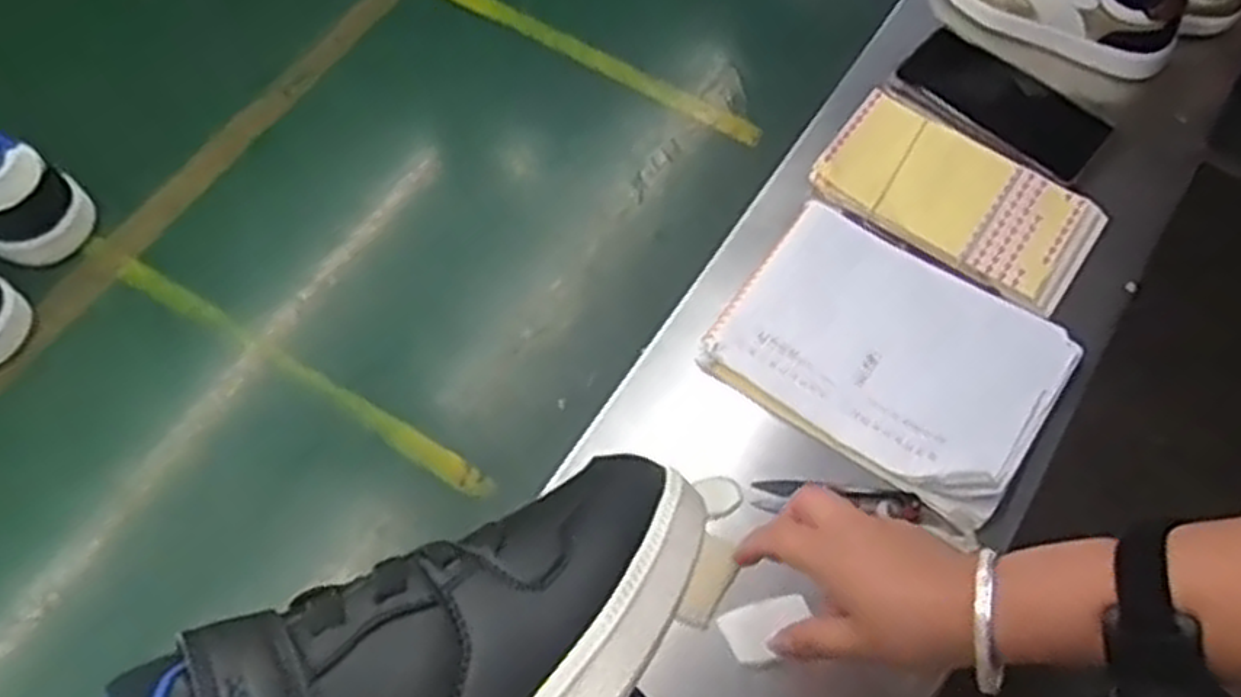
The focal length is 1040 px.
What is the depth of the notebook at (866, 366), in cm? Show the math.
Endpoints: (753, 274), (1031, 447)
Real size ≈ 21.8 cm
Size in pixels = √((1031 − 753)² + (447 − 274)²) = 327 px
Depth = focal length × real size / size in pixels = 1040 × 21.8 / 327 = 69.3 cm
